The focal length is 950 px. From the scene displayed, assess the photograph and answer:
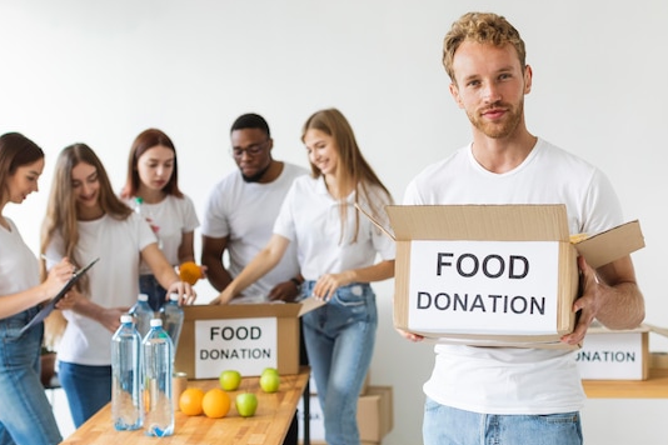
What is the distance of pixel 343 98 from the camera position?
15.9ft

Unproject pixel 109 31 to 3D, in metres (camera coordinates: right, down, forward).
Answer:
(-1.17, -0.99, 4.92)

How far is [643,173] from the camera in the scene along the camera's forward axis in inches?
188

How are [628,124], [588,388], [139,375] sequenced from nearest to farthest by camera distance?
[139,375], [588,388], [628,124]

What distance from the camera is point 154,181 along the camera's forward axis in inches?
146

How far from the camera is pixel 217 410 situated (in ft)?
8.10

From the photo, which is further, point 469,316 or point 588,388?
point 588,388

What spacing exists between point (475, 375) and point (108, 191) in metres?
1.96

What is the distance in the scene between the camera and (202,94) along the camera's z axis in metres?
4.90

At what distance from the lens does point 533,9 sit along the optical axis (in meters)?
4.77

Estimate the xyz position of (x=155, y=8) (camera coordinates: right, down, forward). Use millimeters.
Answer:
(-922, -1110, 4898)

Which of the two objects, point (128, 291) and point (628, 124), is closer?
point (128, 291)

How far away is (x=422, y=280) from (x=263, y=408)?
1.13 meters

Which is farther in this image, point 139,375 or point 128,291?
point 128,291

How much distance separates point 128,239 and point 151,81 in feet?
5.97

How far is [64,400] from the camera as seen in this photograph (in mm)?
4969

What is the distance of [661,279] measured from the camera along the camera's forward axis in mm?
4764

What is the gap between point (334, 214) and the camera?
342 cm

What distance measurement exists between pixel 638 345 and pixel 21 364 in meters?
1.91

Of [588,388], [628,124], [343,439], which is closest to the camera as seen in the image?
[588,388]

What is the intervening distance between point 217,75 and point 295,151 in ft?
1.89

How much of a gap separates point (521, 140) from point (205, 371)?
5.15ft

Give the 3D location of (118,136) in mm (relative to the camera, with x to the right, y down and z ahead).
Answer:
(-1123, -446, 4913)
